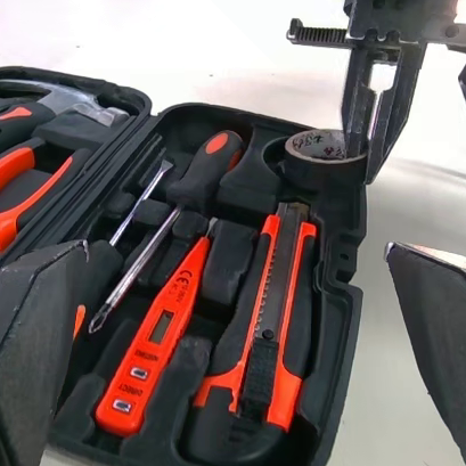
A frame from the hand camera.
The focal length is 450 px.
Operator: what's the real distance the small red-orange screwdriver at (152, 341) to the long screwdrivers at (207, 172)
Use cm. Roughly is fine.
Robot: Roughly 12 cm.
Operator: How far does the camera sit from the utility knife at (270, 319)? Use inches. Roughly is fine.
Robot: Roughly 8 in.
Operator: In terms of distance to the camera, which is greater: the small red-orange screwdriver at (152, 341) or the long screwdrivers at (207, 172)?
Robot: The long screwdrivers.
